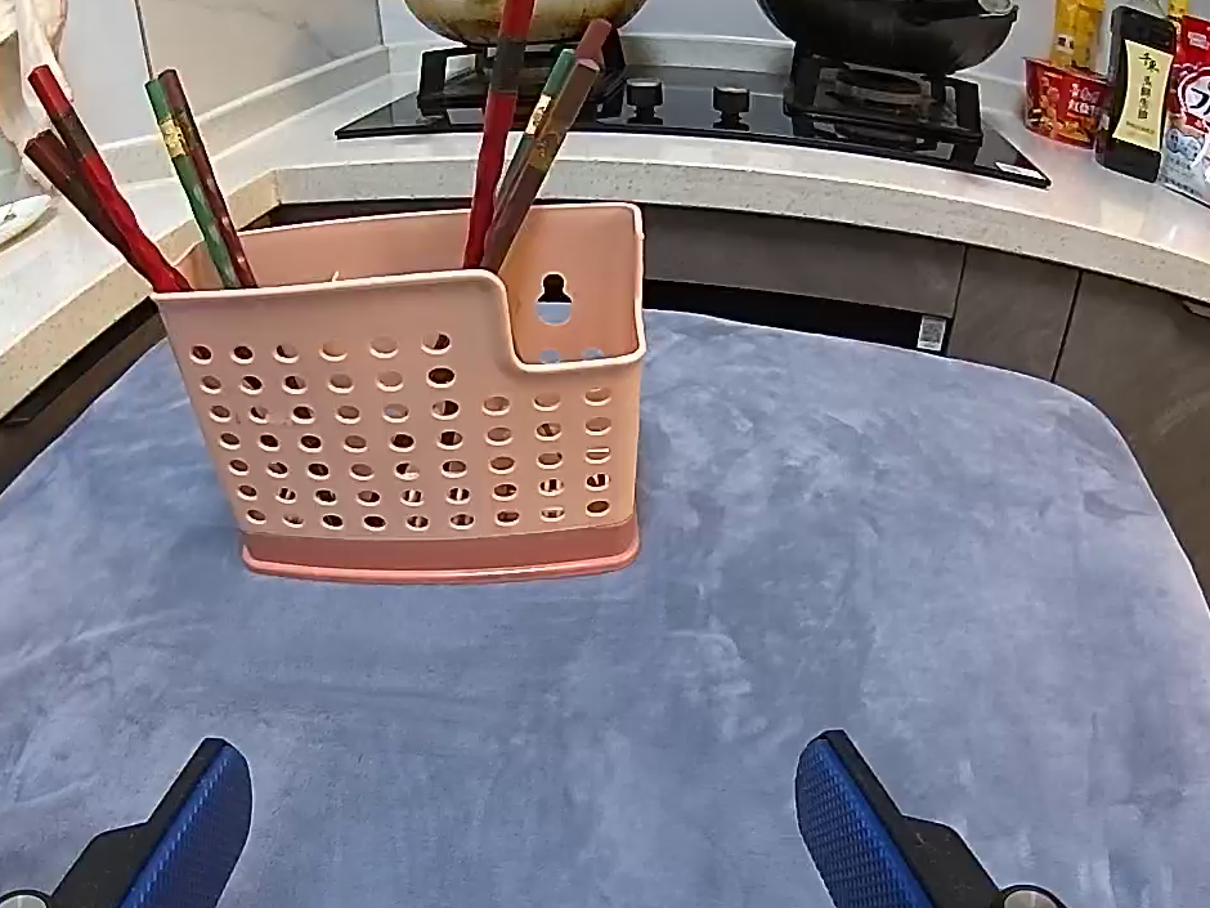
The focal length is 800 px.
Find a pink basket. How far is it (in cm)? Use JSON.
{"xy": [400, 415], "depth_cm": 29.9}
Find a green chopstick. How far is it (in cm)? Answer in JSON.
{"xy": [165, 119], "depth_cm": 27.5}
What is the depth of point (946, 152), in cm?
66.7
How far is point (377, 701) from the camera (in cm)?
30.6
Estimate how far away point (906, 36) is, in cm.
63.0
